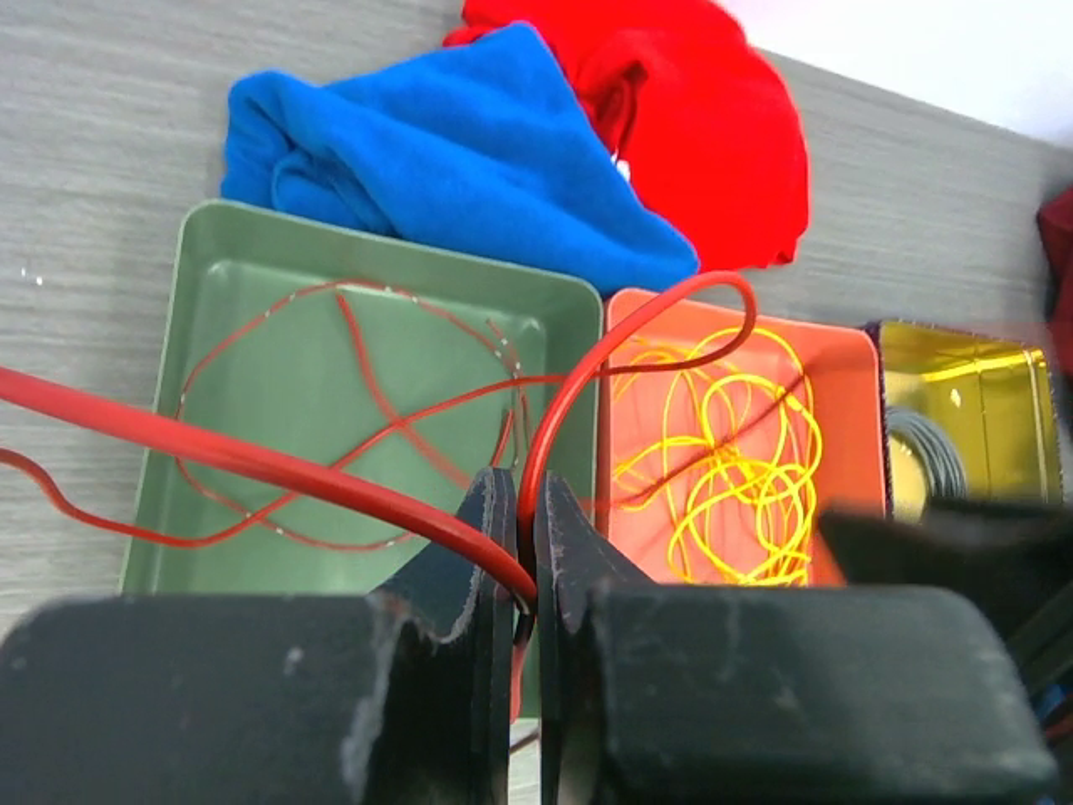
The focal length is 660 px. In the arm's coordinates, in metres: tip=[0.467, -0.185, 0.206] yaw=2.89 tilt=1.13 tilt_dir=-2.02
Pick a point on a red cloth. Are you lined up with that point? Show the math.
Red cloth: pixel (679, 99)
Going straight down, the gripper lands at: (374, 520)
Error right in the image: about 0.134 m
Error up in the image: about 0.217 m
Image right, in the arm's axes = (cos(yaw), sin(yaw)) = (cos(2.89), sin(2.89)) = (-0.969, 0.249)
Image up, in the arm's axes = (-sin(yaw), cos(yaw)) = (-0.249, -0.969)
Move = error right * image right + error up * image up = 0.134 * (-0.969, 0.249) + 0.217 * (-0.249, -0.969) = (-0.184, -0.177) m
New position = tip + move = (0.467, -0.185) + (-0.184, -0.177) = (0.283, -0.362) m
Length of the move = sqrt((-0.184)^2 + (-0.177)^2) = 0.255 m
Lined up (within 0.02 m)? 0.255 >= 0.02, so no
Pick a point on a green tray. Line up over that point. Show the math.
Green tray: pixel (285, 389)
Going straight down, the gripper lands at: (374, 520)
Error right in the image: about -0.044 m
Error up in the image: about 0.059 m
Image right, in the arm's axes = (cos(yaw), sin(yaw)) = (cos(2.89), sin(2.89)) = (-0.969, 0.249)
Image up, in the arm's axes = (-sin(yaw), cos(yaw)) = (-0.249, -0.969)
Move = error right * image right + error up * image up = -0.044 * (-0.969, 0.249) + 0.059 * (-0.249, -0.969) = (0.028, -0.068) m
New position = tip + move = (0.467, -0.185) + (0.028, -0.068) = (0.495, -0.253) m
Length of the move = sqrt(0.028^2 + (-0.068)^2) = 0.074 m
Lined up to begin with (within 0.02 m)? 0.074 >= 0.02, so no
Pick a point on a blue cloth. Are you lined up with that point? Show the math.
Blue cloth: pixel (463, 150)
Going straight down, the gripper lands at: (374, 520)
Error right in the image: about 0.022 m
Error up in the image: about 0.168 m
Image right, in the arm's axes = (cos(yaw), sin(yaw)) = (cos(2.89), sin(2.89)) = (-0.969, 0.249)
Image up, in the arm's axes = (-sin(yaw), cos(yaw)) = (-0.249, -0.969)
Move = error right * image right + error up * image up = 0.022 * (-0.969, 0.249) + 0.168 * (-0.249, -0.969) = (-0.063, -0.157) m
New position = tip + move = (0.467, -0.185) + (-0.063, -0.157) = (0.404, -0.342) m
Length of the move = sqrt((-0.063)^2 + (-0.157)^2) = 0.169 m
Lined up (within 0.02 m)? 0.169 >= 0.02, so no
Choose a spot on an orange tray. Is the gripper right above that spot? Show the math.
Orange tray: pixel (840, 361)
Going straight down, the gripper lands at: (374, 520)
Error right in the image: about 0.270 m
Error up in the image: about 0.098 m
Image right, in the arm's axes = (cos(yaw), sin(yaw)) = (cos(2.89), sin(2.89)) = (-0.969, 0.249)
Image up, in the arm's axes = (-sin(yaw), cos(yaw)) = (-0.249, -0.969)
Move = error right * image right + error up * image up = 0.270 * (-0.969, 0.249) + 0.098 * (-0.249, -0.969) = (-0.286, -0.028) m
New position = tip + move = (0.467, -0.185) + (-0.286, -0.028) = (0.181, -0.213) m
Length of the move = sqrt((-0.286)^2 + (-0.028)^2) = 0.287 m
Lined up (within 0.02 m)? 0.287 >= 0.02, so no
